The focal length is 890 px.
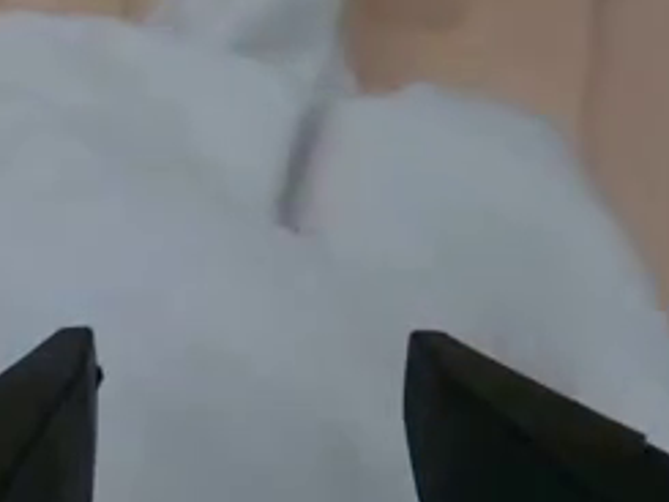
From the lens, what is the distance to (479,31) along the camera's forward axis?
1.042ft

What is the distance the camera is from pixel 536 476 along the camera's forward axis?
7.9cm

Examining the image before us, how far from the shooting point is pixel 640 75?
0.331 m

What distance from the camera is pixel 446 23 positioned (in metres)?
0.315

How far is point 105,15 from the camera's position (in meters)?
0.283

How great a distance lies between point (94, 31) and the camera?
0.262m

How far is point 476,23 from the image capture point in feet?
1.044

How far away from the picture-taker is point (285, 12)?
282 millimetres

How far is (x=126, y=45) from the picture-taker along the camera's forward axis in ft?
0.855
